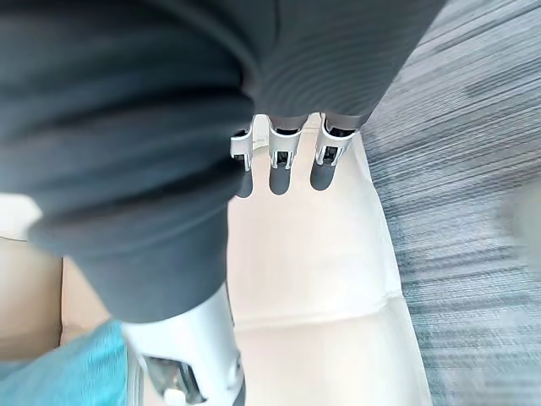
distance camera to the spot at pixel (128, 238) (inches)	2.1
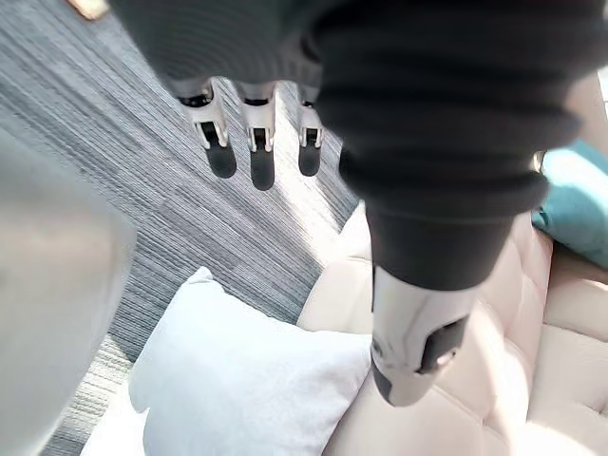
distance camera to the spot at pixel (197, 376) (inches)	17.3
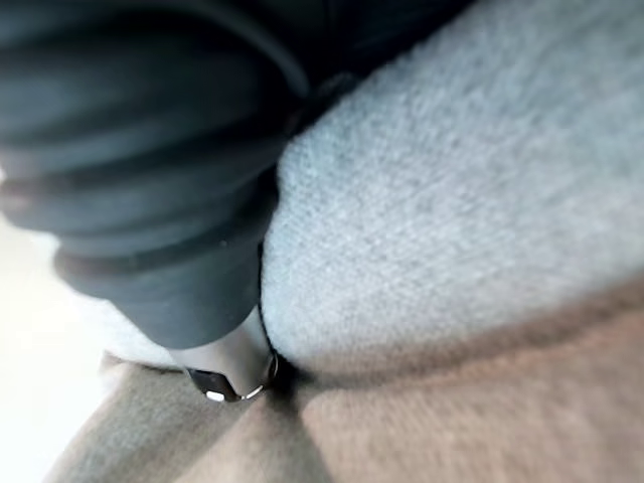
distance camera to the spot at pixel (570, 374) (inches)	3.1
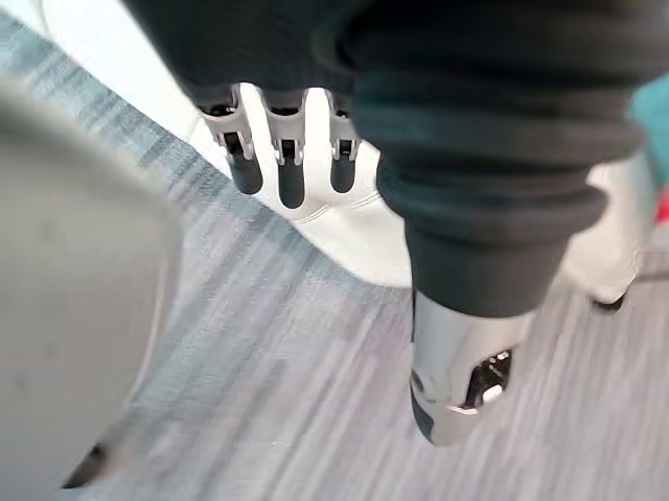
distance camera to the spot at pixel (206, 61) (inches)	3.0
